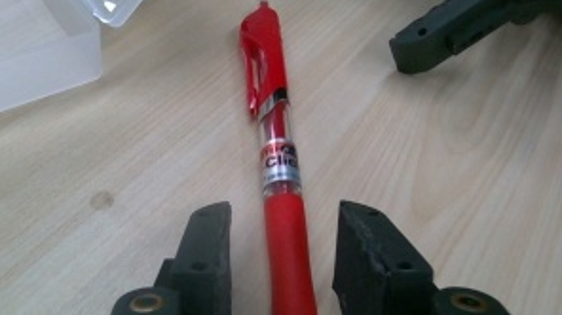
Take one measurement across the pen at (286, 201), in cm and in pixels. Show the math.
Real size ≈ 1.0 cm
Edge pixels: (265, 204), (301, 200)
Size in pixels = sqrt((301 - 265)^2 + (204 - 200)^2) = 36 px
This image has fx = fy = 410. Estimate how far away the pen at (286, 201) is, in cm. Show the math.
Distance from the camera = focal length * real size / size in pixels = 410 * 1.0 / 36 = 11.4 cm
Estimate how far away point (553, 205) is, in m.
0.15
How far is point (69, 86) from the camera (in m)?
0.13
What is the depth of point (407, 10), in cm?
19.9
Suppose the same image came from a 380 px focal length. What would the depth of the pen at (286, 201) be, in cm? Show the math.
Distance from the camera = focal length * real size / size in pixels = 380 * 1.0 / 36 = 10.6 cm
